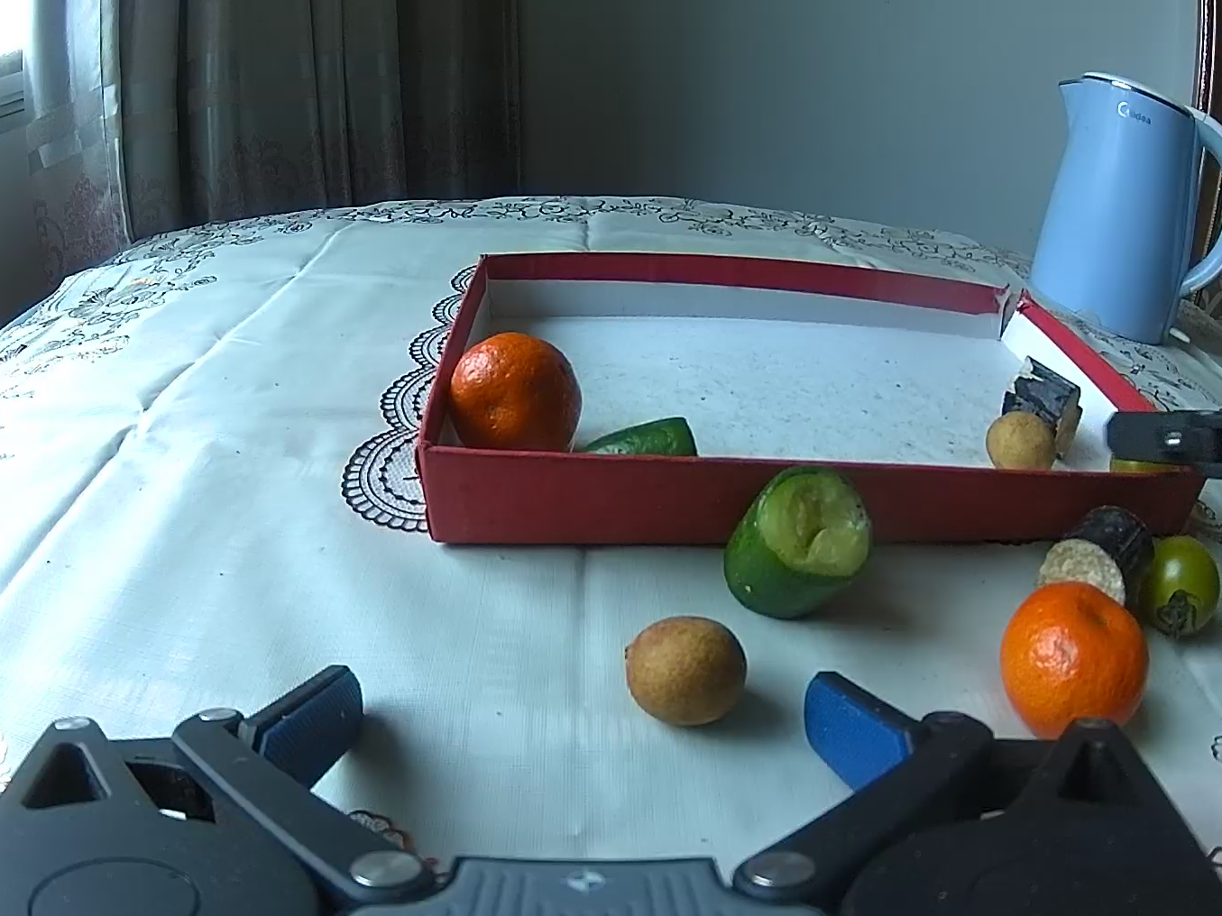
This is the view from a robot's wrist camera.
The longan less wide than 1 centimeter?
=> No.
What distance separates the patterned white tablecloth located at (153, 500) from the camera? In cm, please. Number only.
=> 21.1
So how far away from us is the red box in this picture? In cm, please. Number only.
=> 18.6
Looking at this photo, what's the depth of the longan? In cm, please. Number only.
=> 13.9
